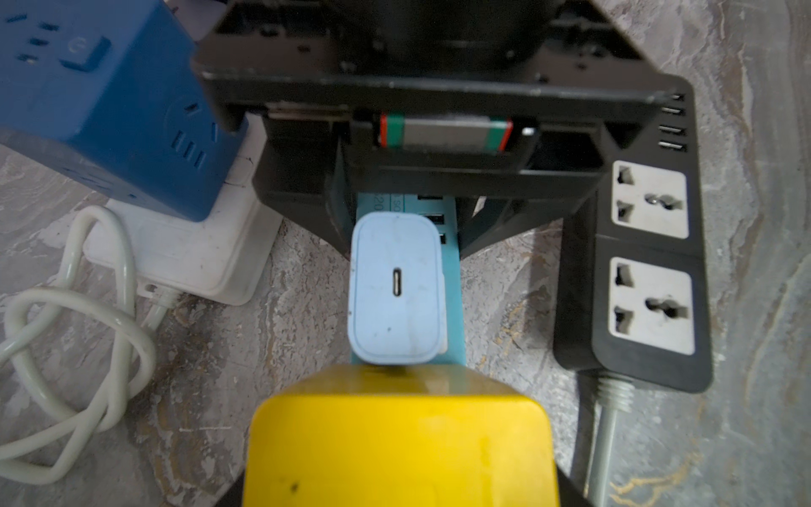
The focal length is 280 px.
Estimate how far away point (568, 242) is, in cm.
15.5
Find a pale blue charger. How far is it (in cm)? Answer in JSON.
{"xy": [397, 290], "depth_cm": 8.3}
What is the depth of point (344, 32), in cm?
6.1
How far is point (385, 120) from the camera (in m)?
0.061
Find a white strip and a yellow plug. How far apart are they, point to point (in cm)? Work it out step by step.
White strip: pixel (188, 254), depth ≈ 13.4 cm
Yellow plug: pixel (399, 448), depth ≈ 4.8 cm
Gap across the image ≈ 10.4 cm
Depth gap = 13.4 - 4.8 = 8.6 cm
Straight-line distance = √(gap across the image² + depth gap²) = √(10.4² + 8.6²) = 13.5 cm
